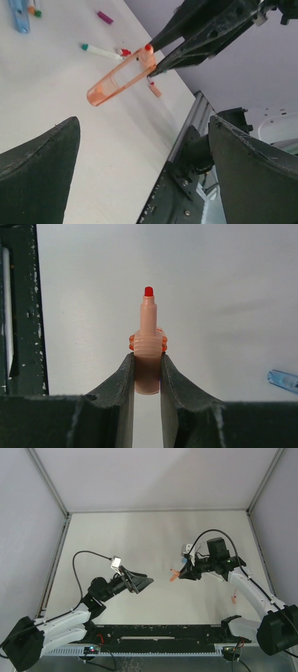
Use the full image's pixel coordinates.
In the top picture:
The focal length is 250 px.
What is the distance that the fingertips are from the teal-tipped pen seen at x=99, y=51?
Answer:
36.6 cm.
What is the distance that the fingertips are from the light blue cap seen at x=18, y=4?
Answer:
34.9 cm.
